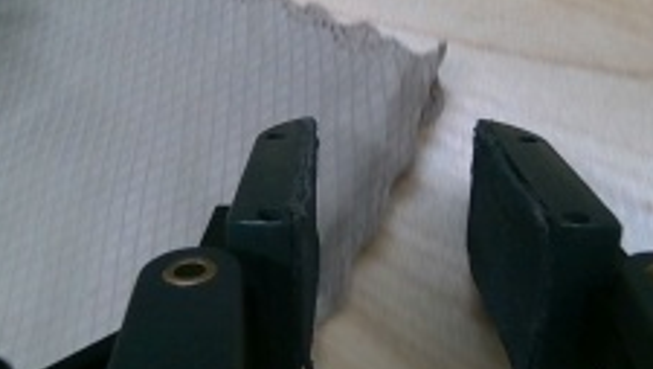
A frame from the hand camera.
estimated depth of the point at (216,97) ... 5.2 inches
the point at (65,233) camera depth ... 5.0 inches
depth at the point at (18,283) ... 4.9 inches
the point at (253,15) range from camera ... 5.4 inches
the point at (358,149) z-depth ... 4.8 inches
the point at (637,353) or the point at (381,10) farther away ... The point at (381,10)
